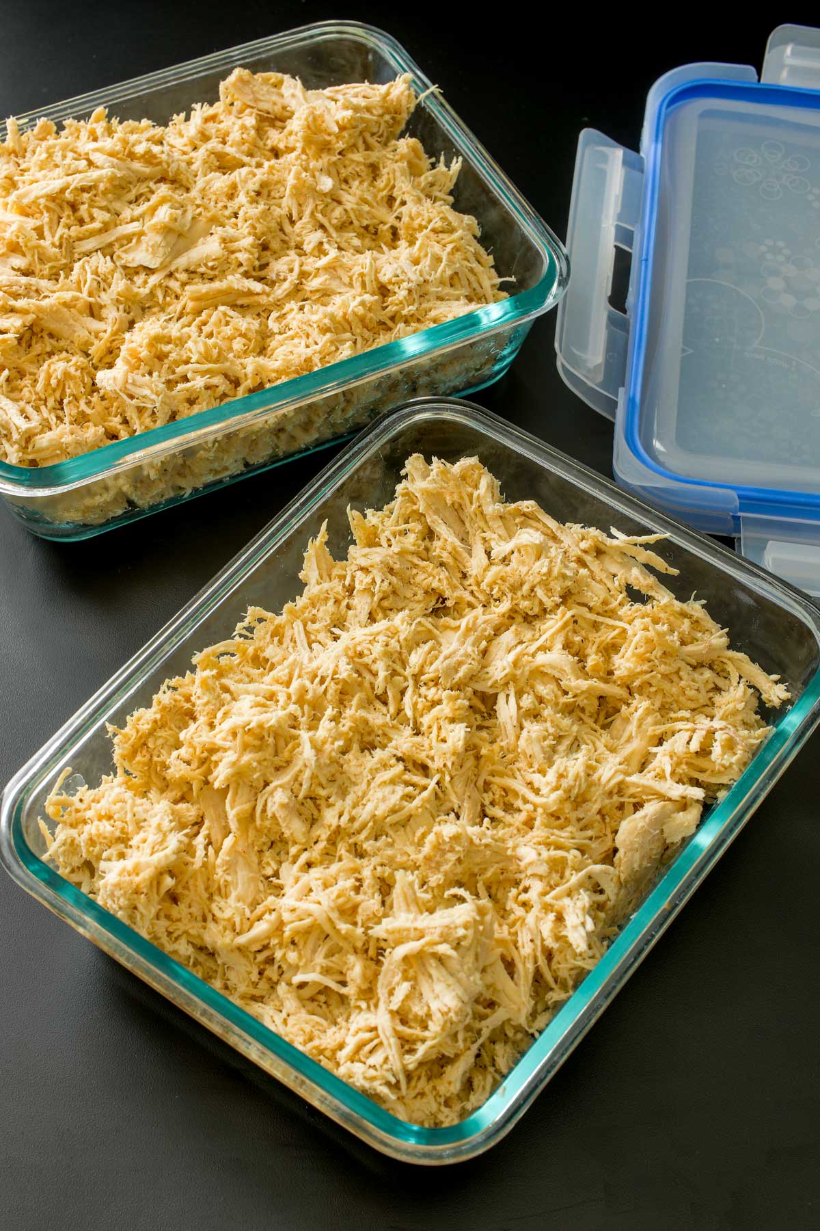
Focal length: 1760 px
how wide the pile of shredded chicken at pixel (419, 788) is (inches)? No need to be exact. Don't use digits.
Five inches
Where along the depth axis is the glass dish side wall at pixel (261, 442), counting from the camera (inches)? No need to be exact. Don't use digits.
Twenty-one inches
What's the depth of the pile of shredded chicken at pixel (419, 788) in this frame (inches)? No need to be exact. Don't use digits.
Nineteen inches
